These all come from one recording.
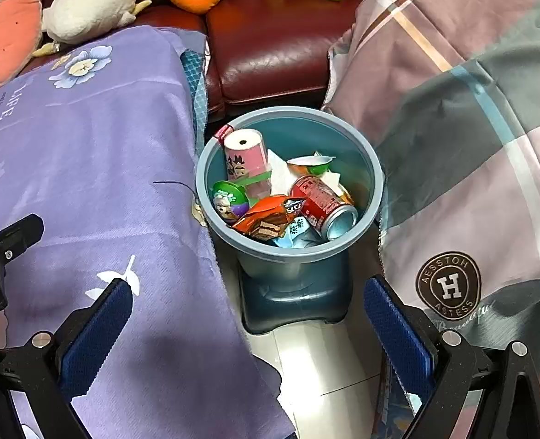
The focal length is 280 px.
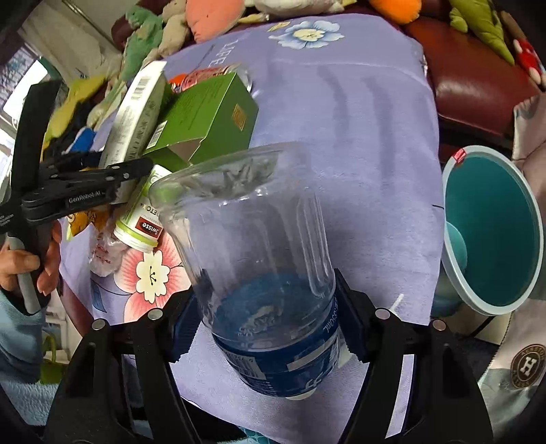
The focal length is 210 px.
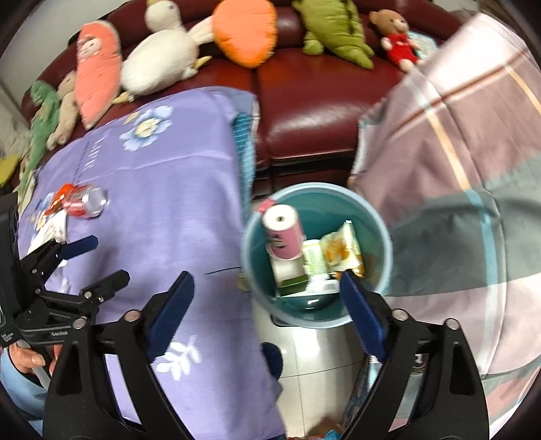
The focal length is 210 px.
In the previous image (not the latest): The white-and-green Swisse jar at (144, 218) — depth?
18.7 cm
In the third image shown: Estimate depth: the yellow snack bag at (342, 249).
37.5 cm
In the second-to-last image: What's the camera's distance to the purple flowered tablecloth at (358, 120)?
17.8 cm
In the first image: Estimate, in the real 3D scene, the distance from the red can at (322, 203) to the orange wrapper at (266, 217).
7.5 cm
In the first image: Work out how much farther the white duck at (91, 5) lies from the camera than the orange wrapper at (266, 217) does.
11.8 cm
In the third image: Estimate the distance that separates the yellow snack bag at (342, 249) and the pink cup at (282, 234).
13.2 cm
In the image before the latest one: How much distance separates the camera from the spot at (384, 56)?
19.6 cm
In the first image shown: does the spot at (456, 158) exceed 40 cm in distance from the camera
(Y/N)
N
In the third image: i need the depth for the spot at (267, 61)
59.3 cm
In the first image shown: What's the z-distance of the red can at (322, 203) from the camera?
34.5 cm
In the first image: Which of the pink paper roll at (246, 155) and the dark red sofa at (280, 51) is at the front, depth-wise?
the pink paper roll
